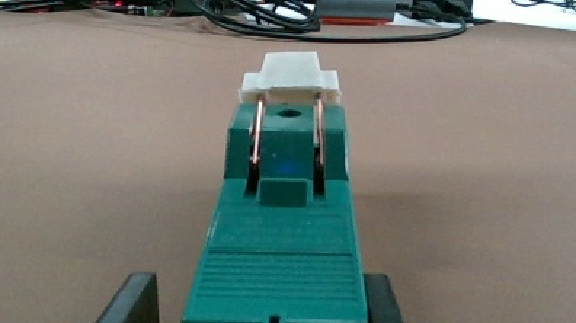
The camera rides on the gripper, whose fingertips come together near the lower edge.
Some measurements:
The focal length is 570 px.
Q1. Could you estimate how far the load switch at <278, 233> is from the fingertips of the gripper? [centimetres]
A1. 2.7 centimetres

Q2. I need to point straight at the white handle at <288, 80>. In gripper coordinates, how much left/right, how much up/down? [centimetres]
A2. 0.4 centimetres right, 6.8 centimetres up

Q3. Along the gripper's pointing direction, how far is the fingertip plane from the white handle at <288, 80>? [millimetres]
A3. 60 millimetres

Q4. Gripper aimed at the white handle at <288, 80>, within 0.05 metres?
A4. no

